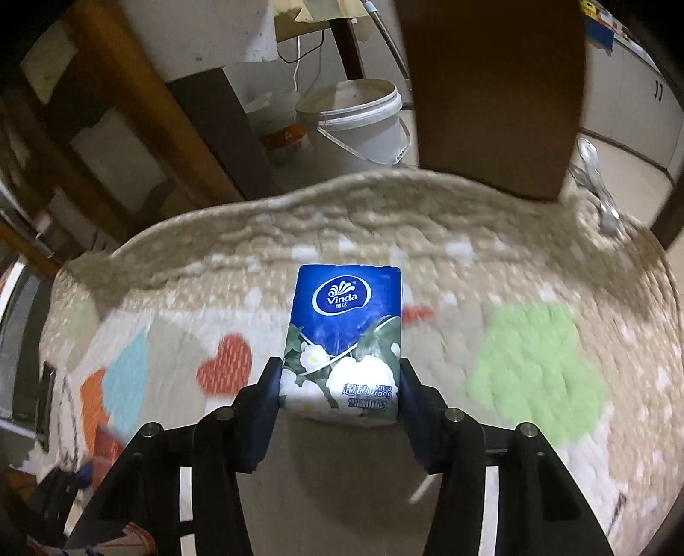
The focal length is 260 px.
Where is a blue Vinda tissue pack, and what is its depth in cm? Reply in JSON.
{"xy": [340, 367], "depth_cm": 10.0}
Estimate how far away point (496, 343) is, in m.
0.117
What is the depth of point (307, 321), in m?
0.112
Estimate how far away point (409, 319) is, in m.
0.138
